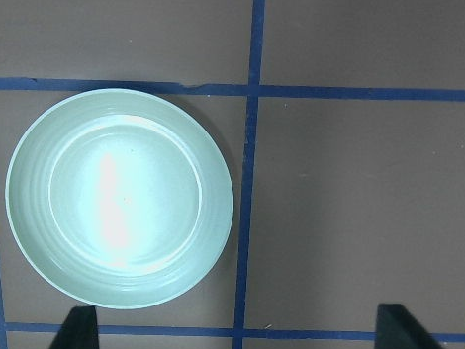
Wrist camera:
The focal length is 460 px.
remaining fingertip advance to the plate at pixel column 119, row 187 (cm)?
26.1 cm forward.
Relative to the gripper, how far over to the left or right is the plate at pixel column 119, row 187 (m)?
Approximately 0.093 m to the left.
